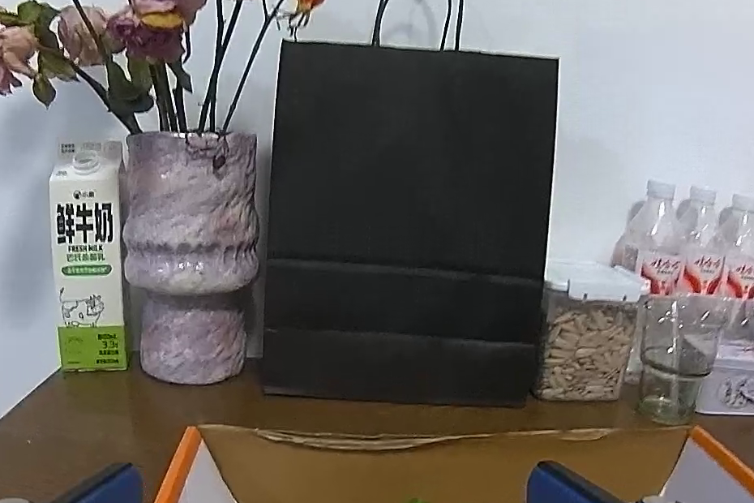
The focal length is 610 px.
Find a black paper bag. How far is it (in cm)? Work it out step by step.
Position in the image: (410, 182)
Edge pixels: (271, 169), (550, 189)
Apparent span = sqrt((550 - 271)^2 + (189 - 169)^2) = 280 px
True span: about 24.7 cm
Distance from the camera = focal length * true span / apparent span = 610 * 24.7 / 280 = 53.8 cm
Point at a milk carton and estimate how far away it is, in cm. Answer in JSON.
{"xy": [86, 178], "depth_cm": 54.1}
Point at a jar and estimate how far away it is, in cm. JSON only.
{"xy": [590, 303], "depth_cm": 53.6}
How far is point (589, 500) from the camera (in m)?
0.11
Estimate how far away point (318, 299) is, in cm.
54.6
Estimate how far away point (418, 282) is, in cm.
53.7
